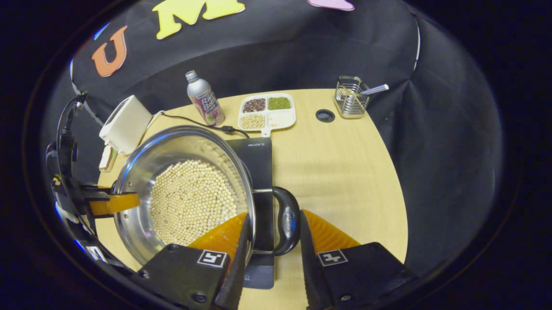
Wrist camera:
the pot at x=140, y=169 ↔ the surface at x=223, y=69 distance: 48.2 cm
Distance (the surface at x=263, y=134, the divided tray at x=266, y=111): 9.6 cm
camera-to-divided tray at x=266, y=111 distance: 41.7 cm
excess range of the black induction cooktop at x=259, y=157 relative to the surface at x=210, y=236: 19.9 cm
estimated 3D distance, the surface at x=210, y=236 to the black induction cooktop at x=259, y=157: 21.0 cm
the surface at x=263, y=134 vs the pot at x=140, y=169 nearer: the pot at x=140, y=169
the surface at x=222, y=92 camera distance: 57.3 cm
